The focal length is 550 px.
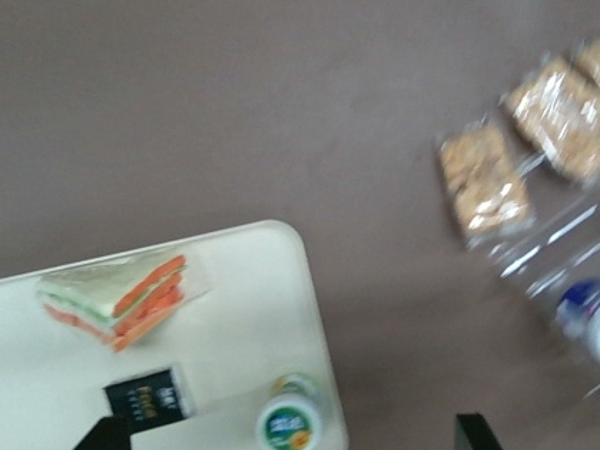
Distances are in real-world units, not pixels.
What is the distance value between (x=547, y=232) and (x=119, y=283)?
415mm

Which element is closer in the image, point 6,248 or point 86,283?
point 86,283

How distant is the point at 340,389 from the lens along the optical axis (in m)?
0.565

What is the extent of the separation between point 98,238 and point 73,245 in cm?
2.7

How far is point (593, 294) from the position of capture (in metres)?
0.419

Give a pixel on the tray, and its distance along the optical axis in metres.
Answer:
[12, 346], 0.587 metres

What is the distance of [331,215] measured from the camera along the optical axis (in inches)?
21.82

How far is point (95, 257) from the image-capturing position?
1.889 feet

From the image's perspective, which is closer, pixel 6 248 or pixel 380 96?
pixel 380 96

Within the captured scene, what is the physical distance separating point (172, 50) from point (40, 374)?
36.0 cm

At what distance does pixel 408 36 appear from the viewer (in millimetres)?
537

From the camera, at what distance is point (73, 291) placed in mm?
504

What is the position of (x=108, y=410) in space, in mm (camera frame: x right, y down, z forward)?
(-200, 194, 584)

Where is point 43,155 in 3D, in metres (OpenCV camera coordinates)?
(-0.259, -0.070, 0.574)

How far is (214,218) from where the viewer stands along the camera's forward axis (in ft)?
1.850

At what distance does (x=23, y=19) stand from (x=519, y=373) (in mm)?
615

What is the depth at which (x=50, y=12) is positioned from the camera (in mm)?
564

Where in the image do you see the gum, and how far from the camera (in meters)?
(289, 423), 0.484 meters
